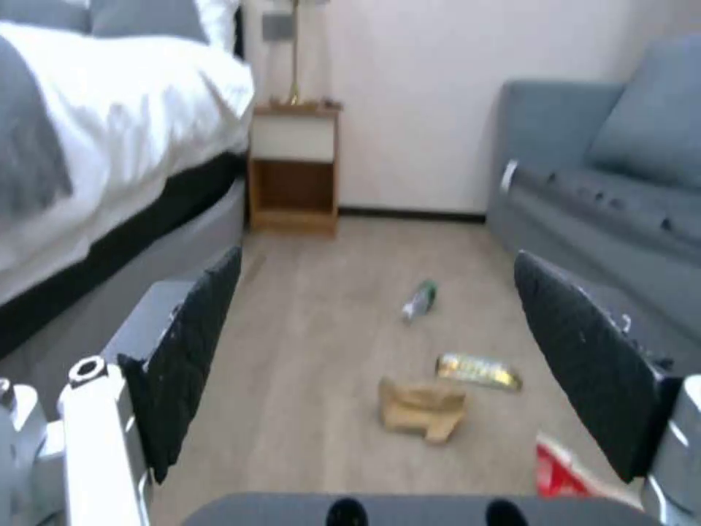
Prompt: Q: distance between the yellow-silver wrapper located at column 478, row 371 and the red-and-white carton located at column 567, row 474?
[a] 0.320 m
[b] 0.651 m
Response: a

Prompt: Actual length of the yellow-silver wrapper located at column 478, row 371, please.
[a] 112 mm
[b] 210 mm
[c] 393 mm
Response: b

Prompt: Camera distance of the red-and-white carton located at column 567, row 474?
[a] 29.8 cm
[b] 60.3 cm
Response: b

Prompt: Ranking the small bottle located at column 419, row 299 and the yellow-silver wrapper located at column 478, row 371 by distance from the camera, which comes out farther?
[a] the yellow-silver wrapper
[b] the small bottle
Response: b

